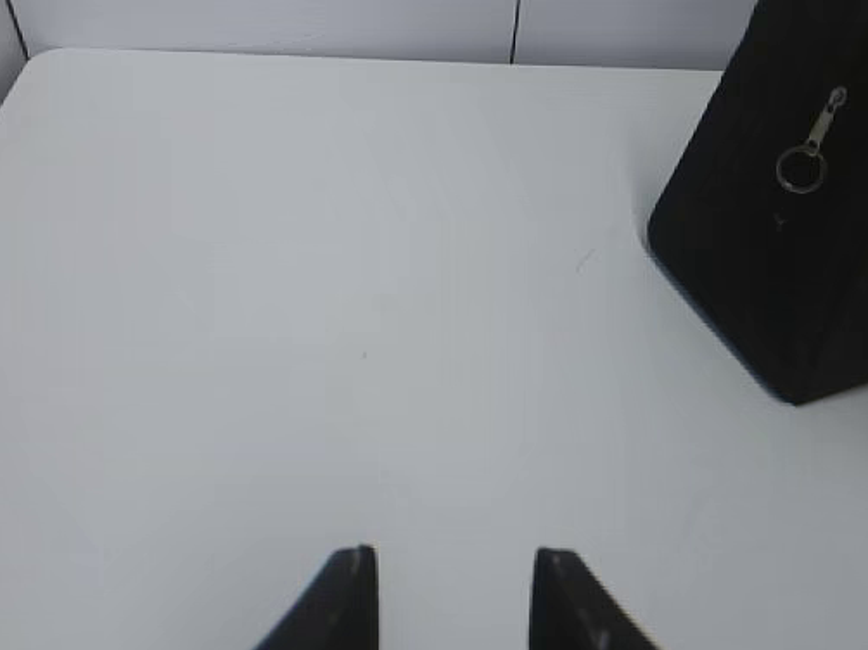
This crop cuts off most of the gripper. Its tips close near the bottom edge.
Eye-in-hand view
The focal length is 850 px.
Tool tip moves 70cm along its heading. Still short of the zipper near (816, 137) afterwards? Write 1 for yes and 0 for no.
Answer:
0
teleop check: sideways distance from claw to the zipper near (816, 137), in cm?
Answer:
Measured left/right from the fingertips, the zipper near (816, 137) sits 18.1cm right.
